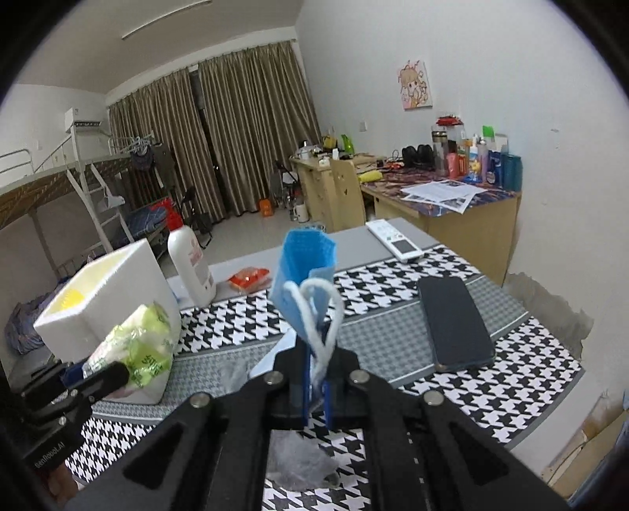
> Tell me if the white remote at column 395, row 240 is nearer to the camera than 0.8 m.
yes
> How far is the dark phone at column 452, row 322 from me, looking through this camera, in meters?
0.26
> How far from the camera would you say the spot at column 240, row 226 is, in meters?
3.26
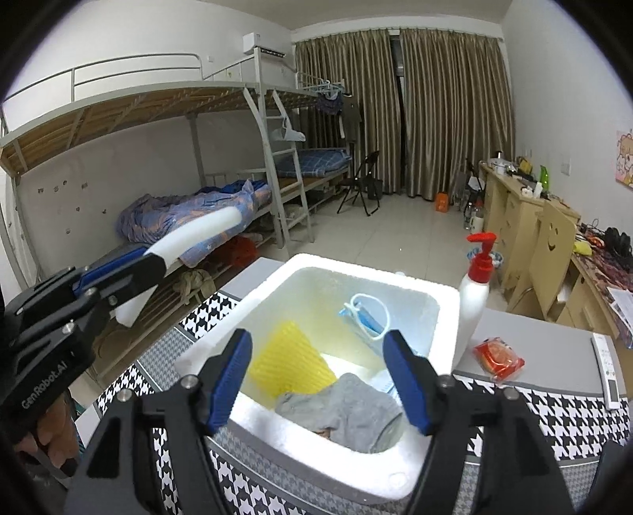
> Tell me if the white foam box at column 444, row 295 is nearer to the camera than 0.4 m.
yes
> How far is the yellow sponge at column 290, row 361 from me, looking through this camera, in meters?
0.23
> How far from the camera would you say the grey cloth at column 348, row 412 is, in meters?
0.18
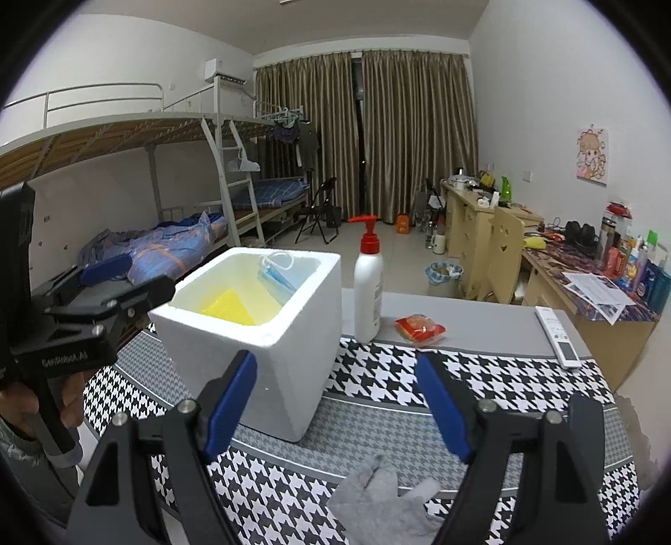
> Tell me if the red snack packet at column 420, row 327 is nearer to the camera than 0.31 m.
no
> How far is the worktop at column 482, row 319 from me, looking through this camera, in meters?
0.45
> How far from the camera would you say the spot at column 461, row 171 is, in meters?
2.86
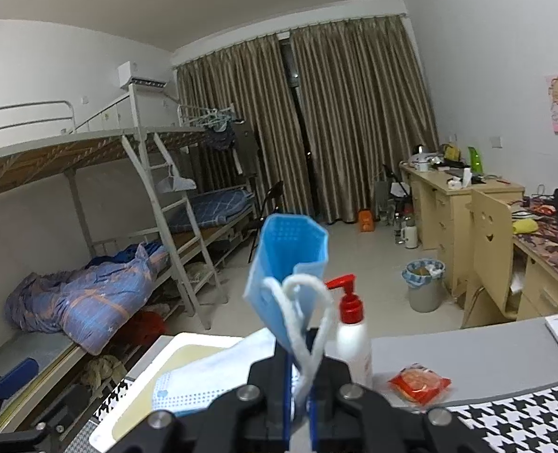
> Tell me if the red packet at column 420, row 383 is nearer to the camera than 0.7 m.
yes
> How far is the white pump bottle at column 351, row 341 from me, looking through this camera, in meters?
0.29
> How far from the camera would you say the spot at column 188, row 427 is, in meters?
0.06
